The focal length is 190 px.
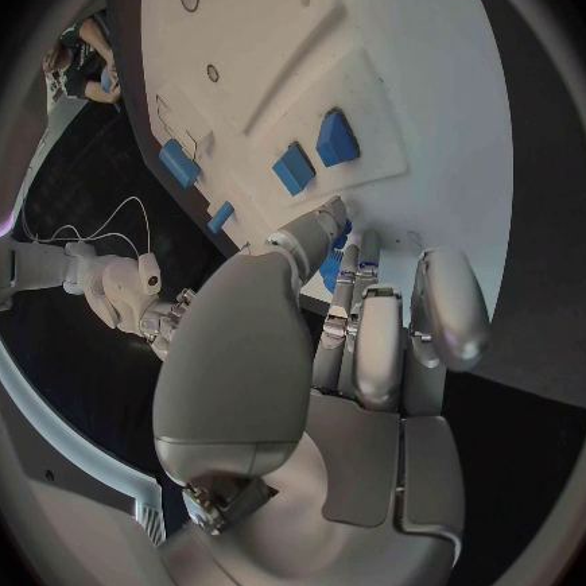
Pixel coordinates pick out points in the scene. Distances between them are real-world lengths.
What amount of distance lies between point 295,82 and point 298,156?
0.039m

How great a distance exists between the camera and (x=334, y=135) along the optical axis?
0.248 ft

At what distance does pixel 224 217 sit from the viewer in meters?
0.238

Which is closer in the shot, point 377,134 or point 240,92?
point 377,134

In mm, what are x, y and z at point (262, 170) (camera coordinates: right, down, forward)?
(-31, -94, 161)

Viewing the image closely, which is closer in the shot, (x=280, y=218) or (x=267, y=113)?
(x=267, y=113)

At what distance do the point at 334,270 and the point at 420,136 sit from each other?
13.1cm

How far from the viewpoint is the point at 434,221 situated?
3.49 inches

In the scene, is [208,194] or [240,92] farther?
[208,194]

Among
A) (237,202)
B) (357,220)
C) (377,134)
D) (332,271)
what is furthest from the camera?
(237,202)

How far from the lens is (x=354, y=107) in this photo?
0.227 ft

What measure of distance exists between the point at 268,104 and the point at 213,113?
2.87 inches

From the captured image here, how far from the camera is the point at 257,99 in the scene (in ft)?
0.318

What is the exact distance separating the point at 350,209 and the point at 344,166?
3.3 cm

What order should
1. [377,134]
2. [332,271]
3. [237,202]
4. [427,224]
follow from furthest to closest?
[237,202] > [332,271] > [427,224] > [377,134]

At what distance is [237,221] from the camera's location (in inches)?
11.18

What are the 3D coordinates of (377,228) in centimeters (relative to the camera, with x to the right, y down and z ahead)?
(6.4, -3.9, 12.6)

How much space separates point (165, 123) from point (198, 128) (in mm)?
66

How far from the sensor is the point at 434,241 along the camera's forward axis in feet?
0.324

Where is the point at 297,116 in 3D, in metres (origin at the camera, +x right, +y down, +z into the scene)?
(0.002, -0.088, 0.093)

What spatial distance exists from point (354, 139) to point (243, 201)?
0.185 m

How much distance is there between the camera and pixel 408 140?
66mm

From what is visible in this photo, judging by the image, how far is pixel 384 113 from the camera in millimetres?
63
